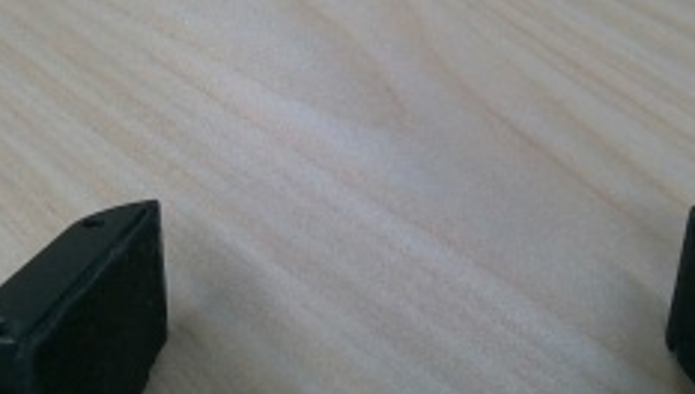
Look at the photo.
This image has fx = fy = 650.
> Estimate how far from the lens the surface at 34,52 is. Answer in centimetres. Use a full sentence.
Seen from the camera, the surface at 34,52 lies at a depth of 13.2 cm.
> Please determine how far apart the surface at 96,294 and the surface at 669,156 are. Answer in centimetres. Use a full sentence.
The vector from the surface at 96,294 to the surface at 669,156 has a length of 10.2 cm.
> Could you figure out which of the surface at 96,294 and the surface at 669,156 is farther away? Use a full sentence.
In this photo, of the surface at 96,294 and the surface at 669,156, the more distant one is the surface at 669,156.
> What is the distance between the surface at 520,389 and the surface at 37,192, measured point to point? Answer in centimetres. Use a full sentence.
A straight line from the surface at 520,389 to the surface at 37,192 would be 8.9 cm long.
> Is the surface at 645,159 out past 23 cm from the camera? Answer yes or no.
No
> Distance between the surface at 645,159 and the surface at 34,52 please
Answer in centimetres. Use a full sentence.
In the real scene, the surface at 645,159 and the surface at 34,52 are separated by 12.2 cm, point to point.
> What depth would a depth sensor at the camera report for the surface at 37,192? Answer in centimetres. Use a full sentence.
The camera is separated from the surface at 37,192 by 11.7 cm.
